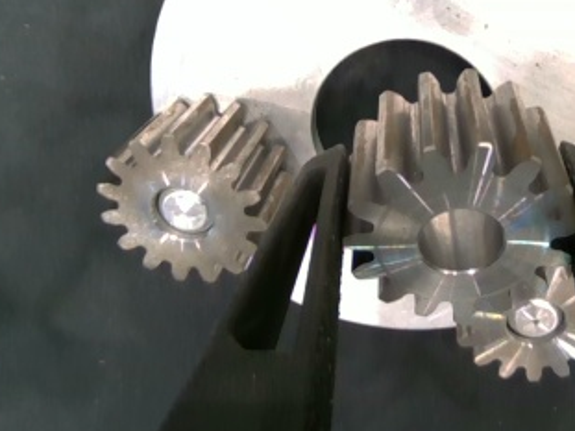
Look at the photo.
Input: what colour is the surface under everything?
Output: Dark grey, nearly black
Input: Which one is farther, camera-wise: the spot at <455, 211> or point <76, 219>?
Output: Point <76, 219> is deeper.
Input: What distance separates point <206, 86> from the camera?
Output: Approximately 162 mm.
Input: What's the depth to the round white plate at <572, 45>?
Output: Roughly 137 mm.
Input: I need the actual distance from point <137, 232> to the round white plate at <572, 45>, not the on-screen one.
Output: approx 116 mm
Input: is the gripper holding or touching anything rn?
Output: The black fingers are on either side of the big metal gear on the right and look to be gripping it.
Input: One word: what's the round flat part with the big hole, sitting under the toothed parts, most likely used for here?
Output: Mounting
